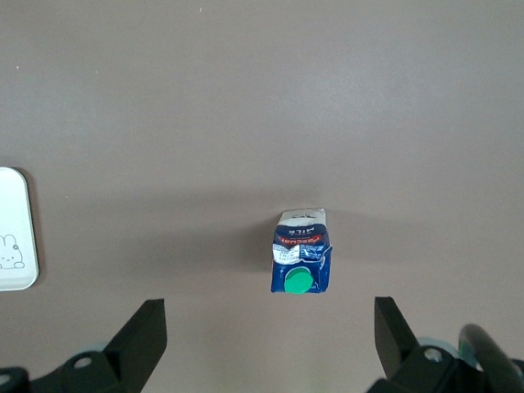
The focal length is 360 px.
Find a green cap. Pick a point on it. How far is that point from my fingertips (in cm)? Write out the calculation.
Where the fingertips would meet: at (270, 303), depth ≈ 16.4 cm
Green cap: at (298, 278), depth ≈ 41.7 cm
Ahead = object depth − fingertip depth = 41.7 − 16.4 = 25.3 cm
Right of the fingertips ≈ 1.6 cm
Down from the fingertips ≈ 6.3 cm
Straight-line distance = √(ahead² + right² + down²) = √(25.3² + 1.6² + 6.3²) = 26.1 cm
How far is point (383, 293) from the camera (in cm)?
62.9
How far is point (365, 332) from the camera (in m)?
0.638
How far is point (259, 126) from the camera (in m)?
0.599
